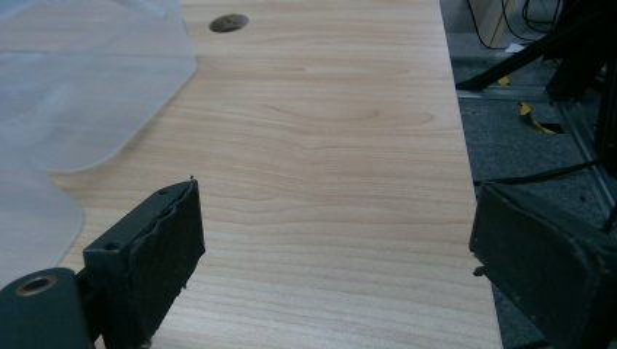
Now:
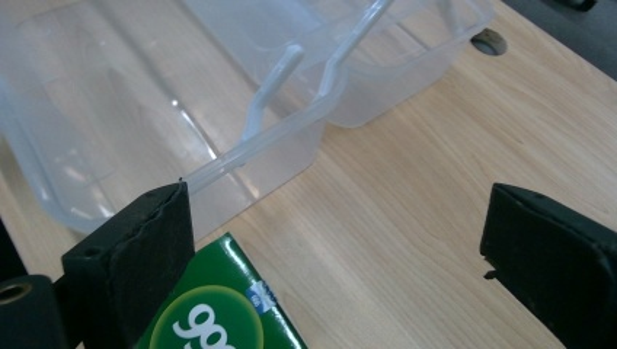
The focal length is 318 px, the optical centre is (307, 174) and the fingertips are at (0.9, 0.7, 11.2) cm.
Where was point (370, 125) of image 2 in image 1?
[138, 148]
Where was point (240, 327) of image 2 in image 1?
out of view
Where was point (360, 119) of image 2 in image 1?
[109, 150]
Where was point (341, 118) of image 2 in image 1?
[75, 161]
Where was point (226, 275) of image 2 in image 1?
out of view
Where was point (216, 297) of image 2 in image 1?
out of view
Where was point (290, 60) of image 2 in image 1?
out of view
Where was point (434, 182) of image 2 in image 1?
[238, 151]
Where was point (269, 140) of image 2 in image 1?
out of view
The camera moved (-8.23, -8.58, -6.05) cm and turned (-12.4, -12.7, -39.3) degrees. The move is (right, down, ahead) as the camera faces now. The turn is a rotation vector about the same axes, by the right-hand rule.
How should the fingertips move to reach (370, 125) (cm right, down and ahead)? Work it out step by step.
Same point in image 1: (138, 148)
Lens distortion: small
Without the rotation = (138, 148) rotated by (12.4, 12.7, 39.3) degrees = (282, 6)
Shift in y = 6 - 125 = -119 px
Pixels from centre = 6 - 174 = -168 px
Depth = (focal length · move down - pixels from centre · move ahead) / shift = (318 · (-8.58) - (-168) · (-6.05)) / (-119) = (-2728.44 - 1016.4) / (-119) = -3744.84 / (-119) = 31.5 cm
Right of the camera = (x - centre x) · depth / focal length = (370 - 307) · 31.5 / 318 = 6.2 cm
Down from the camera = (y - centre y) · depth / focal length = (125 - 174) · 31.5 / 318 = -4.9 cm
Offset = (right, down, depth) - fingertips = (6.2, -4.9, 31.5) - (0.9, 0.7, 11.2) = (5.3, -5.6, 20.3) cm
If I closed now, would that point be between the fingertips? no
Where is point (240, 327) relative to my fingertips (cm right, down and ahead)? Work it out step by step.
Same point in image 1: out of view, so can't triangulate
Estimated depth ≈ 15.7 cm
Right of the camera = (x - centre x) · depth / focal length = (240 - 307) · 15.7 / 318 = -3.3 cm
Down from the camera = (y - centre y) · depth / focal length = (327 - 174) · 15.7 / 318 = 7.6 cm
Offset = (right, down, depth) - fingertips = (-3.3, 7.6, 15.7) - (0.9, 0.7, 11.2) = (-4.2, 6.9, 4.5) cm
If I closed now, would that point be between the fingertips? no
